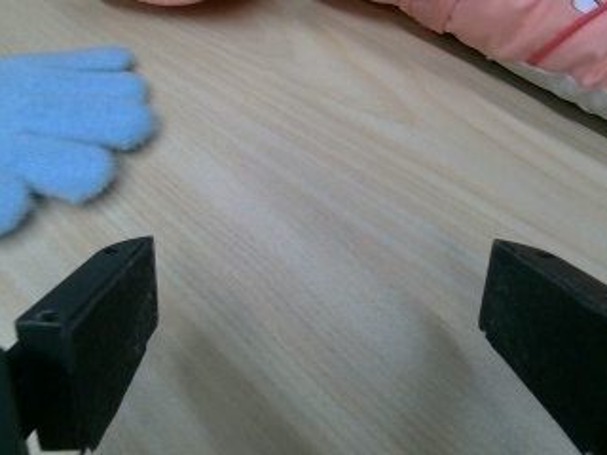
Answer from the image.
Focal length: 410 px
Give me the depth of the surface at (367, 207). Approximately 13.4 centimetres.
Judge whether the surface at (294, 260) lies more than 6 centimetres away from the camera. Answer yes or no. yes
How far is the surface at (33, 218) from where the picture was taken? The surface at (33, 218) sits about 12.6 centimetres away.
